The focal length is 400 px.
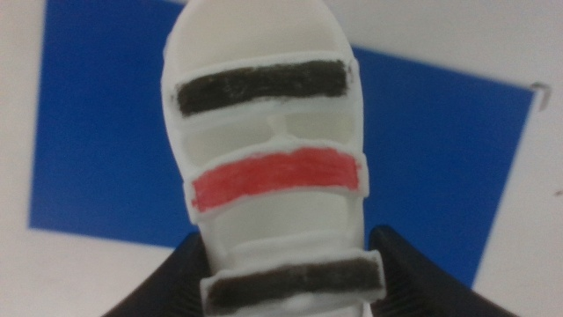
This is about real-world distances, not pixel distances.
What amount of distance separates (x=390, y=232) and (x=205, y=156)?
0.182 feet

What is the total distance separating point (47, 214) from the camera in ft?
0.538

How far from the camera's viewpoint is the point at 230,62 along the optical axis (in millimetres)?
98

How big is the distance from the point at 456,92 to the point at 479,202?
55mm

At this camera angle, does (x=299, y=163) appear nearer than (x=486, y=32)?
Yes

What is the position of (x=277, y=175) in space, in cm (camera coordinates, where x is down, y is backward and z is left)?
(0.4, -9.4, 0.1)

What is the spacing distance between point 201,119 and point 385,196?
114mm

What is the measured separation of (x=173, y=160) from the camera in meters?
0.168

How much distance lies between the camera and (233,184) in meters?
0.096

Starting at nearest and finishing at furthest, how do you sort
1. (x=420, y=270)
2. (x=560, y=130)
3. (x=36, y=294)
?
(x=420, y=270) → (x=36, y=294) → (x=560, y=130)

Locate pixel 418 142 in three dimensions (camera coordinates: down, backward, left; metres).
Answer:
(-0.008, -0.182, -0.063)

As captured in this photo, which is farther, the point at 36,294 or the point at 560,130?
the point at 560,130

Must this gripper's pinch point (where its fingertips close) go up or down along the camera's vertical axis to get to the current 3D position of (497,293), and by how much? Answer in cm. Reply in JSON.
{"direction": "down", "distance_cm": 3.8}

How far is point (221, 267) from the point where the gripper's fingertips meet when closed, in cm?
2.8

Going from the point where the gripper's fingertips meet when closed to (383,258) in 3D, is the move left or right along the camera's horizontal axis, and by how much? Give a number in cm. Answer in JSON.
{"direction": "right", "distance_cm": 2.2}

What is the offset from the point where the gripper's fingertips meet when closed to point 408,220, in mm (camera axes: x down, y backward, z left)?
(-2, -70, -57)

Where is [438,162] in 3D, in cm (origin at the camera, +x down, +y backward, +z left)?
(0.2, -18.6, -7.3)

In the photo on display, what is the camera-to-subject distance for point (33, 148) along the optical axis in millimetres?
157

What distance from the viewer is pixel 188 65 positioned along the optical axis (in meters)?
0.102

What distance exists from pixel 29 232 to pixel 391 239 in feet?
0.475

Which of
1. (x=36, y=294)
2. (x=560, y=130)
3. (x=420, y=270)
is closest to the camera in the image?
(x=420, y=270)

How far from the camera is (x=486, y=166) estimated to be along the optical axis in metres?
0.190

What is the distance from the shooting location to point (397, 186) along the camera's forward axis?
0.186m

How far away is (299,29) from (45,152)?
0.118 metres

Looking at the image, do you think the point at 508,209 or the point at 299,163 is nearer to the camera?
the point at 299,163

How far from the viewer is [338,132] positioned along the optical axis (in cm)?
10.1

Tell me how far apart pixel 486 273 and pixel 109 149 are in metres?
0.189
